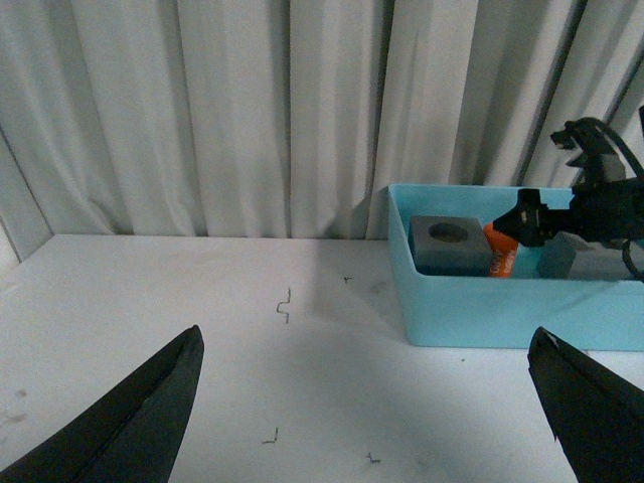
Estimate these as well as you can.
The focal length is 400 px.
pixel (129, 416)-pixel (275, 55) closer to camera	pixel (129, 416)
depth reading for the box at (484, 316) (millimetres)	425
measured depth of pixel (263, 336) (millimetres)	473
